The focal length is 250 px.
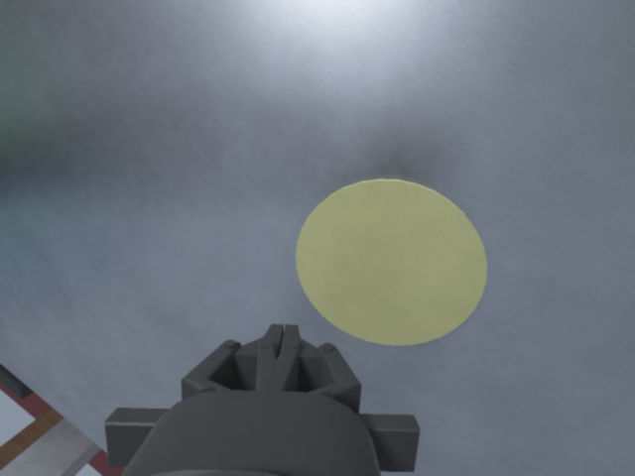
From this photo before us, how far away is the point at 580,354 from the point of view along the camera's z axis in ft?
0.400

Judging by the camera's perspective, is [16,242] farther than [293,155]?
Yes

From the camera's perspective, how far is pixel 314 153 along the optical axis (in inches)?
5.03

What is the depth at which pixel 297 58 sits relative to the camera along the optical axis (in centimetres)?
11.4

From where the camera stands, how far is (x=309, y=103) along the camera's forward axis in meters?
0.120

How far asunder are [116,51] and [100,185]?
9.4 cm

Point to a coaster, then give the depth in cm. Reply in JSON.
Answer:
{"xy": [391, 262], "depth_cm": 13.2}

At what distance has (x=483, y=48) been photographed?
0.306 ft

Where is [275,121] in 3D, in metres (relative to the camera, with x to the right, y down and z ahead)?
(-0.021, -0.059, 0.128)

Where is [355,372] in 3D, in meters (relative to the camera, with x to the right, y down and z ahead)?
(0.026, 0.093, 0.174)

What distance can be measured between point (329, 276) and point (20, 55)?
0.249 m

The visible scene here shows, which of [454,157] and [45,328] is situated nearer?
[454,157]

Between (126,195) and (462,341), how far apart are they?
0.240 m

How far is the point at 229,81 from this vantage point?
0.128 m

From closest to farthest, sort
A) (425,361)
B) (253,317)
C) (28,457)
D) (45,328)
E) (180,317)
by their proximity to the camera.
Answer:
(425,361)
(253,317)
(180,317)
(45,328)
(28,457)

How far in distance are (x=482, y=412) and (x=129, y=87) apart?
286mm

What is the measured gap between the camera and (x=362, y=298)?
0.477ft

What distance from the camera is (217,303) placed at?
19.4 cm
